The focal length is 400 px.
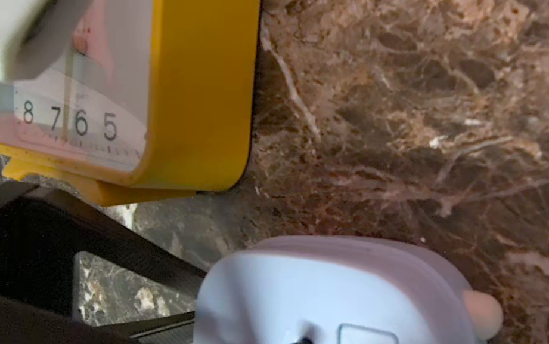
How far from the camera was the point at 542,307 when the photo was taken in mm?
98

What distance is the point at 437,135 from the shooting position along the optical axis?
12.3 cm

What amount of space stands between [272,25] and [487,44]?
87 mm

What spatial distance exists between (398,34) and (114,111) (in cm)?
12.0

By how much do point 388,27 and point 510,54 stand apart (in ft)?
0.14

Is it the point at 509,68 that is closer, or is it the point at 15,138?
the point at 509,68

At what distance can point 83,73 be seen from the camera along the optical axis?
0.669ft

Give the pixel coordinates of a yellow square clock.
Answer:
[150, 43]

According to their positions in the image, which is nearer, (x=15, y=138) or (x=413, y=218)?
(x=413, y=218)

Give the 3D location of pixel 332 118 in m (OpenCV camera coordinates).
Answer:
(0.023, -0.018, 0.150)

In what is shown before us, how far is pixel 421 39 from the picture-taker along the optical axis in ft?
0.42

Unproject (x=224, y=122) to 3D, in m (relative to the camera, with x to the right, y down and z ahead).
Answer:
(-0.017, -0.017, 0.166)

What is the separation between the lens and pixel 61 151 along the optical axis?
0.699 feet

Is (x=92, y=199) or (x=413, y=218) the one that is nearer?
(x=413, y=218)

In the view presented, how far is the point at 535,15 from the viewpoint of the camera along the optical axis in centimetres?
10.5

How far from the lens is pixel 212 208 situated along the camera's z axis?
0.633 feet

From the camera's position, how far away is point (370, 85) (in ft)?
0.46

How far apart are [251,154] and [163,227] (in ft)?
0.22
